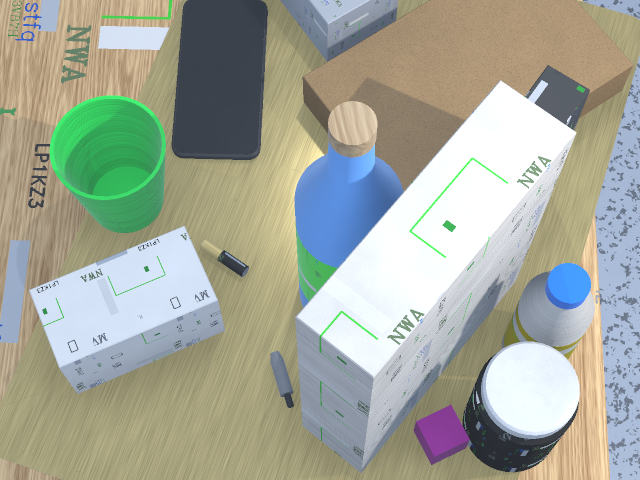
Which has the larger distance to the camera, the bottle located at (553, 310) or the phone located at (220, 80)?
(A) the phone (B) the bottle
(A) the phone
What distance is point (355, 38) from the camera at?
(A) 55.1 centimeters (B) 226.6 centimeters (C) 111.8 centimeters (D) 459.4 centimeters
(C) 111.8 centimeters
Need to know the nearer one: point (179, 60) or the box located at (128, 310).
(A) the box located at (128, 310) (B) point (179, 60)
(A) the box located at (128, 310)
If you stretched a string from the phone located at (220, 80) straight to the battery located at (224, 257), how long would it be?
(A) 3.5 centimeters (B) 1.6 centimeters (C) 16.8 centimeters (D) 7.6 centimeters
(C) 16.8 centimeters
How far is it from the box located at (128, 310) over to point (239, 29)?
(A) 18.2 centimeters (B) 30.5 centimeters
(B) 30.5 centimeters
